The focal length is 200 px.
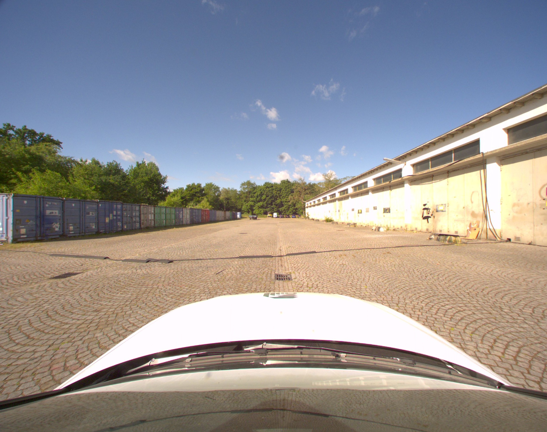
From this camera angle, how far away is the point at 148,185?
5122 cm

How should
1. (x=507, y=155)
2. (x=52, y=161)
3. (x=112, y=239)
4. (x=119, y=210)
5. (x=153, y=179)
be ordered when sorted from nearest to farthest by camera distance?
(x=507, y=155) → (x=112, y=239) → (x=119, y=210) → (x=52, y=161) → (x=153, y=179)

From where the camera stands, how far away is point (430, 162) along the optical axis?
42.8 ft

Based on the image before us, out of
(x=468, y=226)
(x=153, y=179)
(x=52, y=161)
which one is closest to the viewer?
(x=468, y=226)

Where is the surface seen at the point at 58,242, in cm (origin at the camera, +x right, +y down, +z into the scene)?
(-1177, 149, 1103)

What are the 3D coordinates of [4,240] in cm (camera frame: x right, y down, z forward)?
(-1405, 133, 1055)

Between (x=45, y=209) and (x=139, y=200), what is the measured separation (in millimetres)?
39775

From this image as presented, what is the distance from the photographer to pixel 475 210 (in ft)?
33.1

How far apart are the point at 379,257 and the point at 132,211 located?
21.5 meters

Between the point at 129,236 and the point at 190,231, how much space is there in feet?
15.8

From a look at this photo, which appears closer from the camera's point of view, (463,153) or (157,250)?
(157,250)

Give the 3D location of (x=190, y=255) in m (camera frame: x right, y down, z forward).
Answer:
(-3.26, 1.50, 7.67)

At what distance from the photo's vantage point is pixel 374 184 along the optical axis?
2076cm

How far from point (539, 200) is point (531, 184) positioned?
0.67 meters

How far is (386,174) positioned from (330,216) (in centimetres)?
1491

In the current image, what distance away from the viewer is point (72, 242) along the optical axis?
37.3ft

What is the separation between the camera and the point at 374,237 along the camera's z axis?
38.8 feet

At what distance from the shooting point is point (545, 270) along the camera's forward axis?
15.4 ft

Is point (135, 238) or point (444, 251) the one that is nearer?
point (444, 251)

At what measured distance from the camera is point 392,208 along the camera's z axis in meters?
17.4

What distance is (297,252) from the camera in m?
8.04

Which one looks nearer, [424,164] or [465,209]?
[465,209]

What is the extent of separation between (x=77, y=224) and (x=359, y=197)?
25756 millimetres
